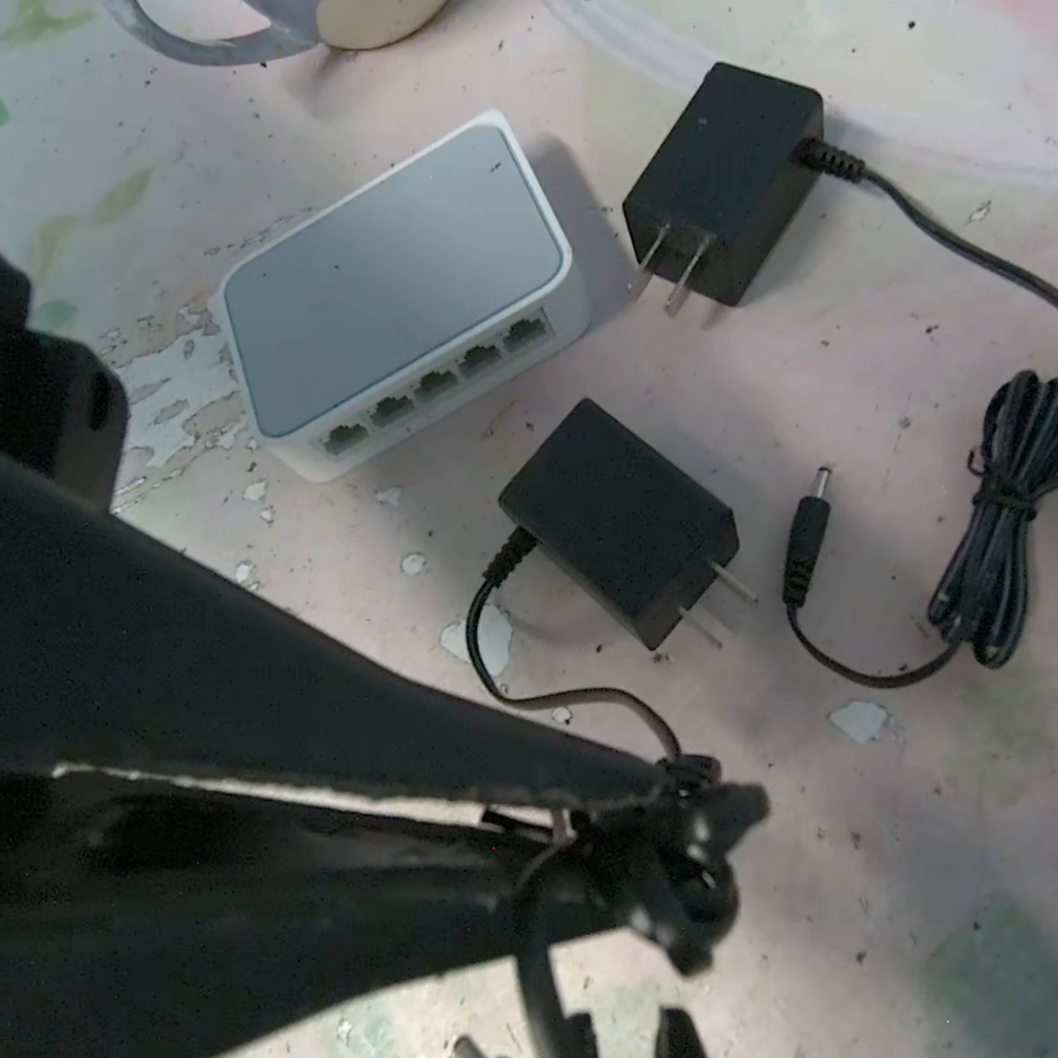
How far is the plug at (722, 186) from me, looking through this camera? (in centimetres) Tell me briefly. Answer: Close to 20.2 centimeters.
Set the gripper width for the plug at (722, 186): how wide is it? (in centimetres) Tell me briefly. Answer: Approximately 4.0 centimeters.
